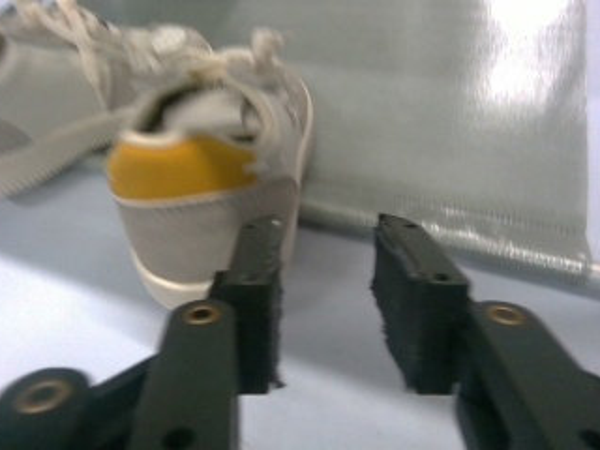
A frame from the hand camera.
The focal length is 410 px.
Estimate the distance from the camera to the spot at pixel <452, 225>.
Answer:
Around 180 millimeters.
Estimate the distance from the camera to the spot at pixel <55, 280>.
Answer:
Around 194 millimeters.
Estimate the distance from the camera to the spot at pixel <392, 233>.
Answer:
Around 93 millimeters.
